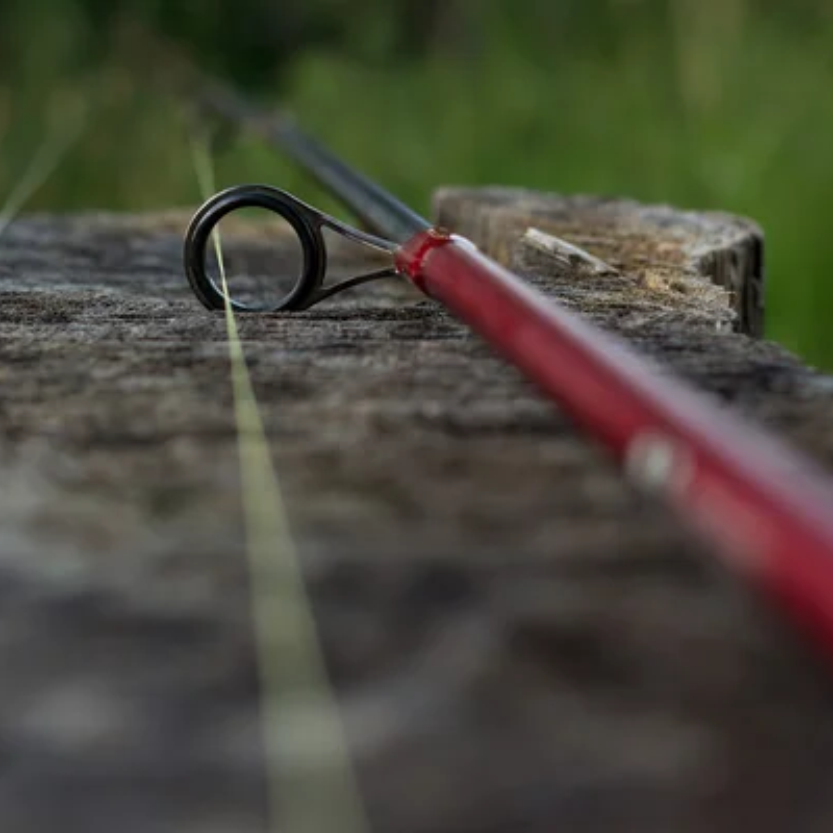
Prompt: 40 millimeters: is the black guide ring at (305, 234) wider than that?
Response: Nope.

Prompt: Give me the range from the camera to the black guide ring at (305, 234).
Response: ~56 centimeters.

